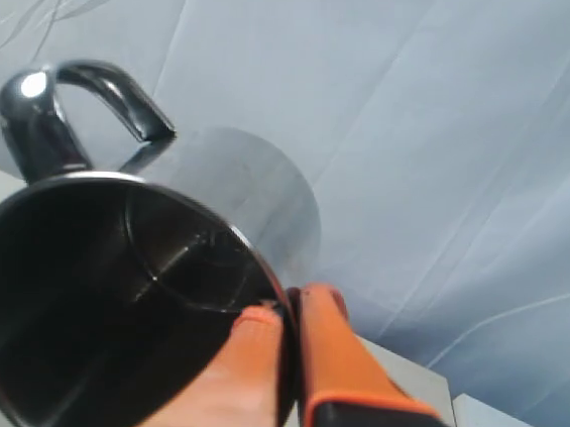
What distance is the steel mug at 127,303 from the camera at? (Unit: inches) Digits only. 6.4
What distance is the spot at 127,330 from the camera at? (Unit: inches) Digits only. 6.2
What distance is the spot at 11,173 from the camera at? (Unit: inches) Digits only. 30.6
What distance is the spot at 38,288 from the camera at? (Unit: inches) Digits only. 5.5
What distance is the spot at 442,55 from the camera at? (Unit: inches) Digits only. 22.8
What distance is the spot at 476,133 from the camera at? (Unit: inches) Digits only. 24.6
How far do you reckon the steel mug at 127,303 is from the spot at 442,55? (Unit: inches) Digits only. 20.7
